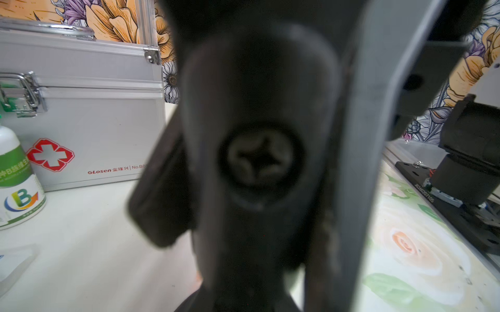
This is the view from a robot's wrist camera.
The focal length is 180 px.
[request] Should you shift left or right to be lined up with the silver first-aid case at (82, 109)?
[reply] Left, I think.
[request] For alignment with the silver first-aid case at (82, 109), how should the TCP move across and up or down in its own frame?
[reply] It's 18.2 centimeters left and 3.8 centimeters up in the gripper's frame.
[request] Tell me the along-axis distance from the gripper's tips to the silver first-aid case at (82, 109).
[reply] Looks like 13.2 centimeters.
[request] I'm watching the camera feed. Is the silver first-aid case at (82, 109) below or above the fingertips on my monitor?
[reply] The silver first-aid case at (82, 109) appears above the fingertips in the frame.
